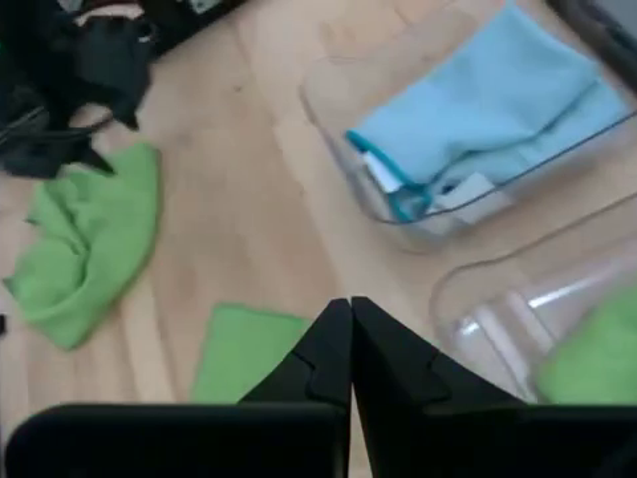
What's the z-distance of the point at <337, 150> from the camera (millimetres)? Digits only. 453
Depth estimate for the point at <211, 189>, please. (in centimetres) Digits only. 48.7
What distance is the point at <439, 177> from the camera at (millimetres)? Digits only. 329
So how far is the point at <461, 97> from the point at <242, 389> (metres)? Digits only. 0.328
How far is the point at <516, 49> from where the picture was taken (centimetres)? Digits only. 36.1
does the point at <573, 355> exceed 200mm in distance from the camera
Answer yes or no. yes
